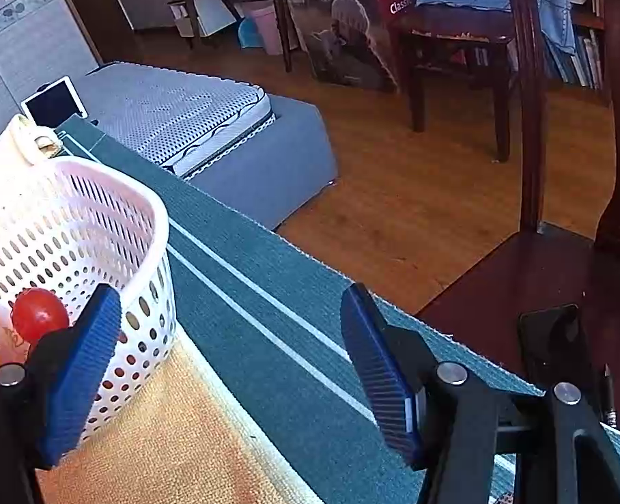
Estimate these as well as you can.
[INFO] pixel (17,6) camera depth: 244 cm.
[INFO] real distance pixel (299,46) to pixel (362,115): 104 cm.
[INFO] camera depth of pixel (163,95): 137 cm.
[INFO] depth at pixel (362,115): 165 cm.
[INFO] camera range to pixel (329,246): 122 cm.
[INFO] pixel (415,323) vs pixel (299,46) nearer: Pixel (415,323).
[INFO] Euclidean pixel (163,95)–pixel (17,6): 262 cm.
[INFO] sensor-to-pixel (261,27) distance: 239 cm.
